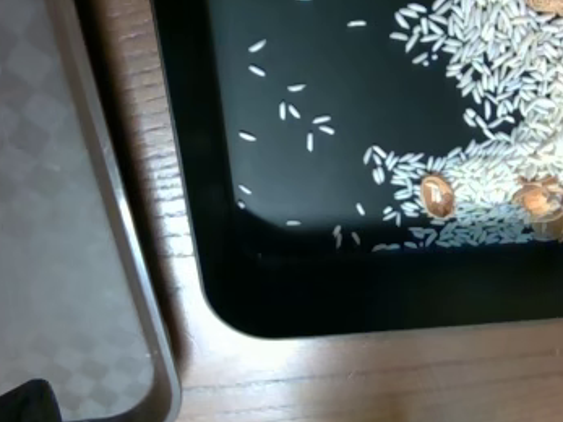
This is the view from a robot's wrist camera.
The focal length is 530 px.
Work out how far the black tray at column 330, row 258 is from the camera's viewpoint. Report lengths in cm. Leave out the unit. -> 22.6
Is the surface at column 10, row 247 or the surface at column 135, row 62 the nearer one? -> surface at column 135, row 62
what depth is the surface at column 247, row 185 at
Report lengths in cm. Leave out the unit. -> 21.2
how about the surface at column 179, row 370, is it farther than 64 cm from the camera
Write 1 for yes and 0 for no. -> 0
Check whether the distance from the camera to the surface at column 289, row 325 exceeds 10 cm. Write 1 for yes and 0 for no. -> 1
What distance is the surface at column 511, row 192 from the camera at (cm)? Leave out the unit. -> 21.1
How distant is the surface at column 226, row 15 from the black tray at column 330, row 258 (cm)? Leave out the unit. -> 10.5
